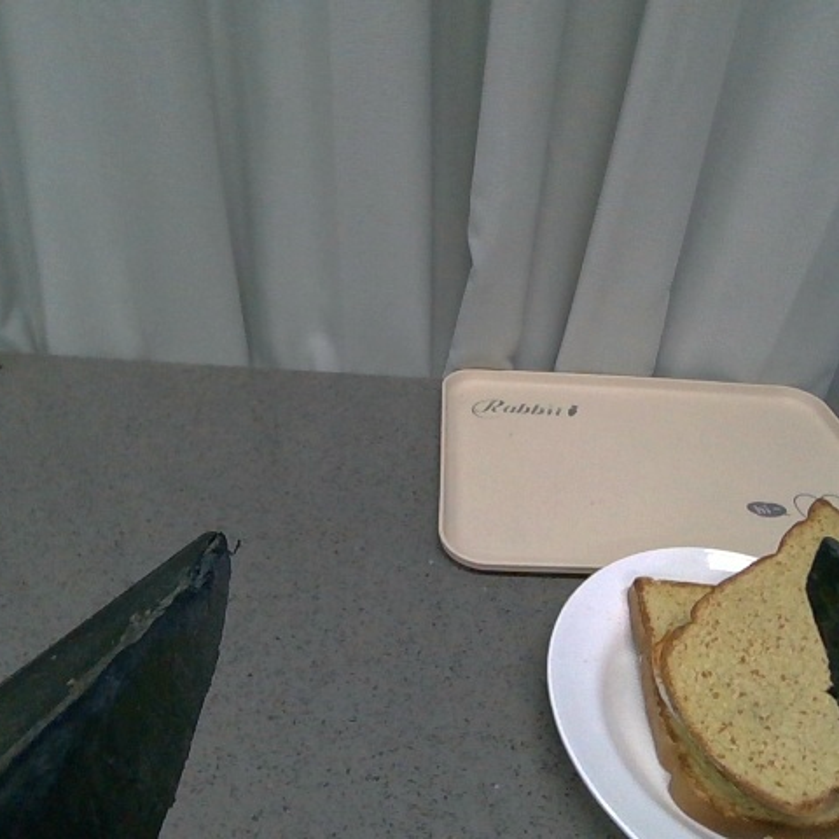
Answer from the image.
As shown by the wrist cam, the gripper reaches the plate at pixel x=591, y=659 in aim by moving down.
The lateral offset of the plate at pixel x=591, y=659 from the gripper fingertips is 0.073 meters to the right.
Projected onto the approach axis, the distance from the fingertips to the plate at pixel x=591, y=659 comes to 0.200 meters.
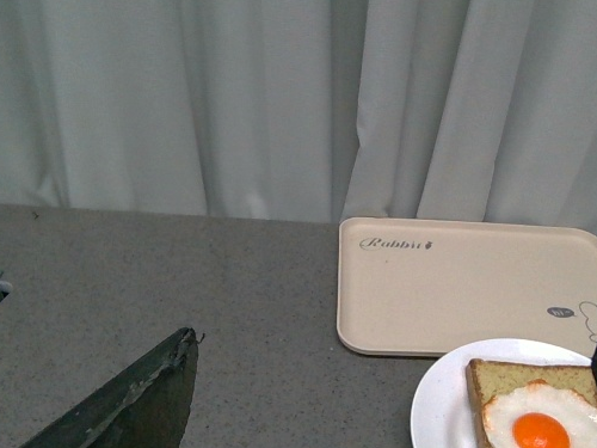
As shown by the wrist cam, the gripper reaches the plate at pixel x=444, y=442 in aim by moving down.
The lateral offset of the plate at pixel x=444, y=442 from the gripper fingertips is 0.069 meters to the right.
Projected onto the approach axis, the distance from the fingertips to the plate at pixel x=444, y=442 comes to 0.178 meters.
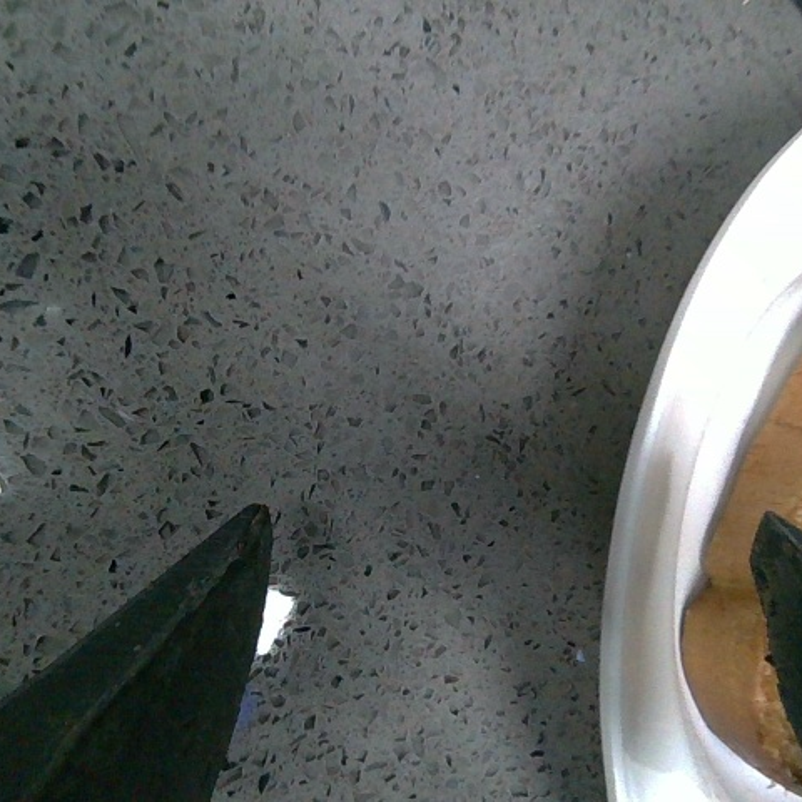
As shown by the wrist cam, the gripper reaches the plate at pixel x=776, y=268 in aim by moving up.
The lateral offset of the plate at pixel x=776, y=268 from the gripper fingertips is 0.055 meters to the right.
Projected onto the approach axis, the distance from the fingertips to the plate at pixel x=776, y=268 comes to 0.046 meters.
